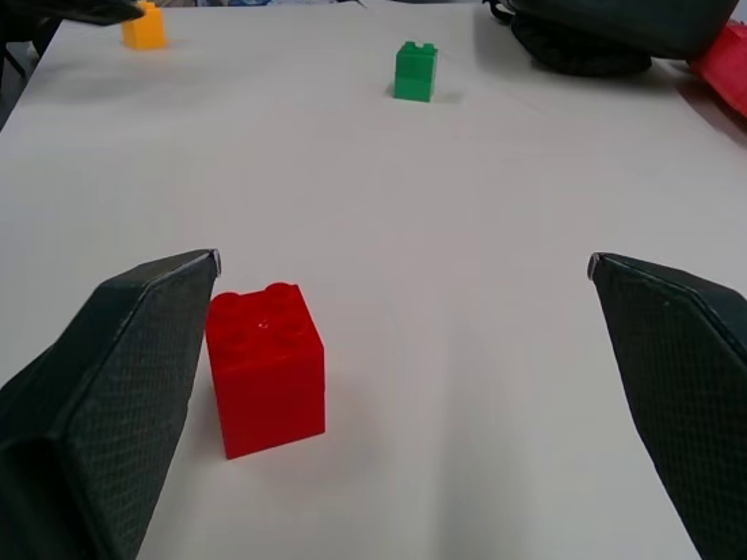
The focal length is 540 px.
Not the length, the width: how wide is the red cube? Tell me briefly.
Something like 3.0 cm.

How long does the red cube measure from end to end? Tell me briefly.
Around 4.8 cm long.

